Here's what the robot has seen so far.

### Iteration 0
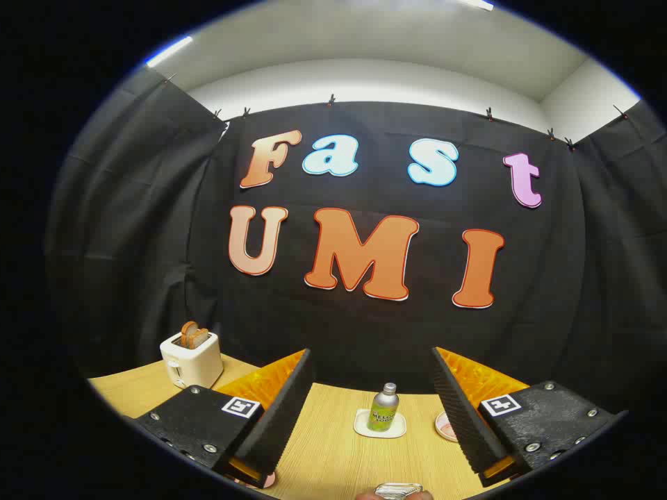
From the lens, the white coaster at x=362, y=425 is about 0.421 meters away.
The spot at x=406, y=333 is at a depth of 0.699 meters.

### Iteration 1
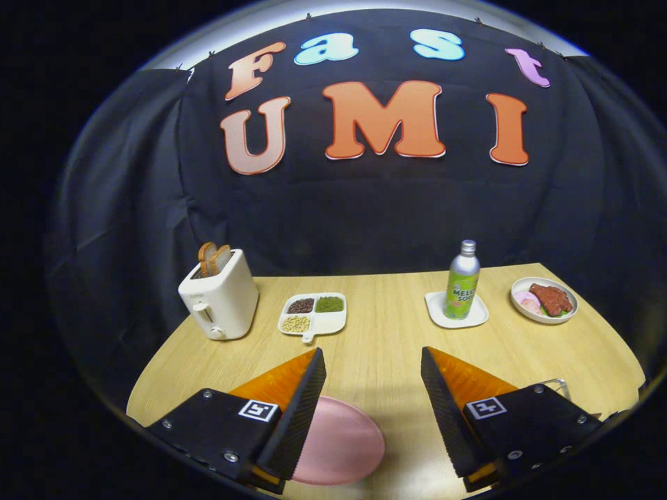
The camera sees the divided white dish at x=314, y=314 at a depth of 0.524 meters.
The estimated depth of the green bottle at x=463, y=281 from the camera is 0.384 meters.
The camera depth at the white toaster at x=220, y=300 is 0.437 meters.

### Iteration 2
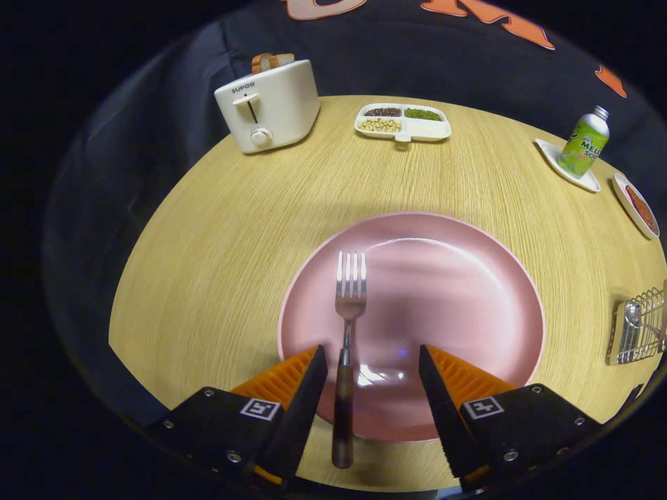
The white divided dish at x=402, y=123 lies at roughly 0.313 meters from the camera.
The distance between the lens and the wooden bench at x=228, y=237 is 0.261 meters.
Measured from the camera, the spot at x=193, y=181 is 0.368 meters away.
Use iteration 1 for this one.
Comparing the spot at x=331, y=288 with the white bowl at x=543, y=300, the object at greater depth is the spot at x=331, y=288.

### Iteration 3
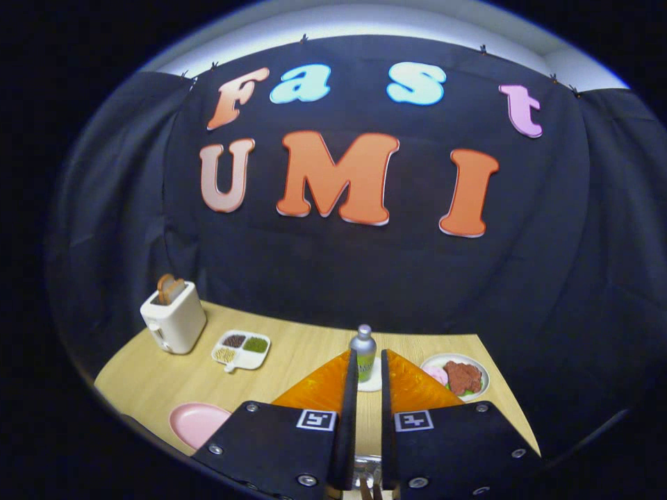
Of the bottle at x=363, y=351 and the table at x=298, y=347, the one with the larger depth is the table.
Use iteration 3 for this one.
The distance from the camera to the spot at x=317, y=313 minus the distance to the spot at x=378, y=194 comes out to 0.200 meters.
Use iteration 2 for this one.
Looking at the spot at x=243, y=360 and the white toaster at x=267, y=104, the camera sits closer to the spot at x=243, y=360.
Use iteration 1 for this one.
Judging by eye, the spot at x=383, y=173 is 0.645 meters from the camera.
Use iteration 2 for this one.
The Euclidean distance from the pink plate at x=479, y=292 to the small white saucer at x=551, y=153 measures 0.409 meters.
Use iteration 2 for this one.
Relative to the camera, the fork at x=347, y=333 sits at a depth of 0.161 meters.
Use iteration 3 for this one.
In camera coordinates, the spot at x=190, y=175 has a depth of 0.793 meters.
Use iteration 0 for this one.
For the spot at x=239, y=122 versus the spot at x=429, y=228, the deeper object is the spot at x=239, y=122.
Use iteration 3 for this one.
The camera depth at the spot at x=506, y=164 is 0.504 meters.
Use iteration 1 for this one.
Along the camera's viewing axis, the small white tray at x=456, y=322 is 0.419 meters out.
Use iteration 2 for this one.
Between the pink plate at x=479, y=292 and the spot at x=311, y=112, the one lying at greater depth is the spot at x=311, y=112.
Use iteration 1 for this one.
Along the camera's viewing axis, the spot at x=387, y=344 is 0.412 meters out.
